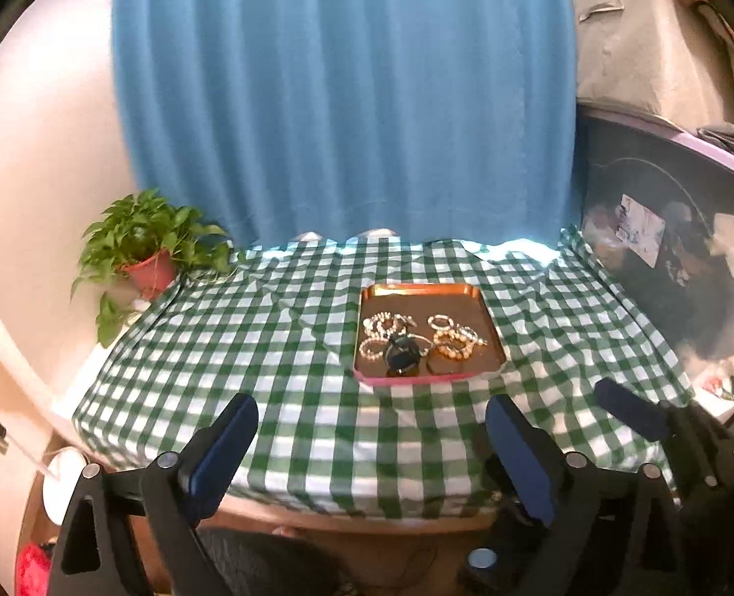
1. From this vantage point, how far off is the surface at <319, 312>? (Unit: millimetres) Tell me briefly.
About 621 millimetres from the camera.
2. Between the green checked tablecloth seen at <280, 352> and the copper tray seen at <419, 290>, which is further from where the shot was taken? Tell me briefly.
Looks like the copper tray.
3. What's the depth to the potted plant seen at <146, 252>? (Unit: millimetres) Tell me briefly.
Depth: 636 millimetres.
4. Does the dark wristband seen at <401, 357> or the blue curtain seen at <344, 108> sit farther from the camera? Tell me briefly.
The blue curtain is deeper.
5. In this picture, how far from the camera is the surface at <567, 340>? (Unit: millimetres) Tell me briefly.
Estimated at 484 millimetres.
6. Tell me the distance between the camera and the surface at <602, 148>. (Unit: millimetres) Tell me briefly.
518 millimetres, roughly.
